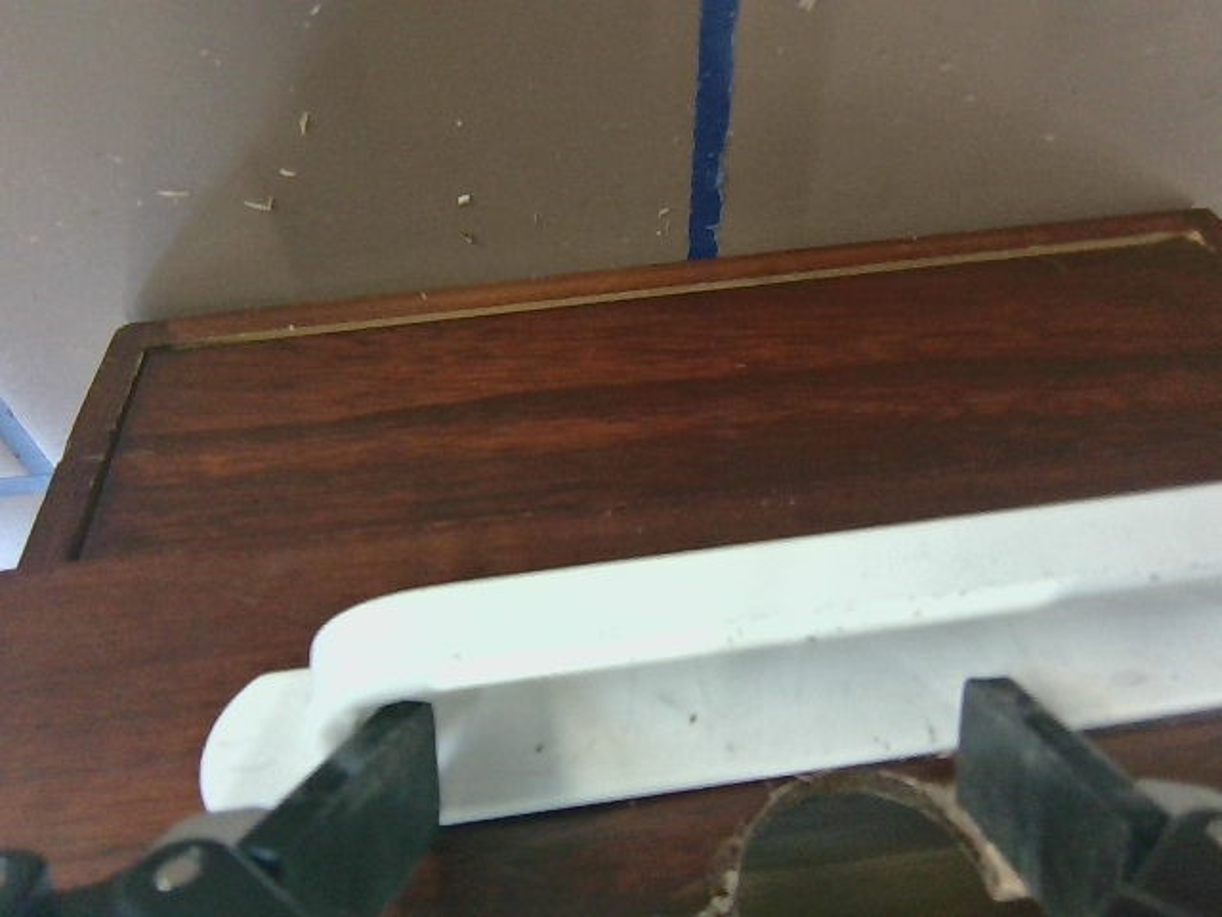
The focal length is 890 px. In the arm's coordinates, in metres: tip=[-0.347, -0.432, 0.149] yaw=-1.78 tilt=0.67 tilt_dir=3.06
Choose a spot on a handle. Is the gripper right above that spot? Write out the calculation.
Handle: at (764, 642)
Where the gripper would land: (685, 640)
Gap right in the image ≈ 0.014 m
Gap up in the image ≈ 0.000 m
Image right, in the arm's axes = (cos(yaw), sin(yaw)) = (cos(-1.78), sin(-1.78)) = (-0.208, -0.978)
Image up, in the arm's axes = (-sin(yaw), cos(yaw)) = (0.978, -0.208)
Move = gap right · image right + gap up · image up = 0.014 · (-0.208, -0.978) + 0.000 · (0.978, -0.208) = (-0.003, -0.014) m
Target = tip + move = (-0.347, -0.432) + (-0.003, -0.014) = (-0.350, -0.446) m
Length of the move = √((-0.003)² + (-0.014)²) = 0.014 m
Lined up (within 0.02 m)? 0.014 < 0.02, so yes
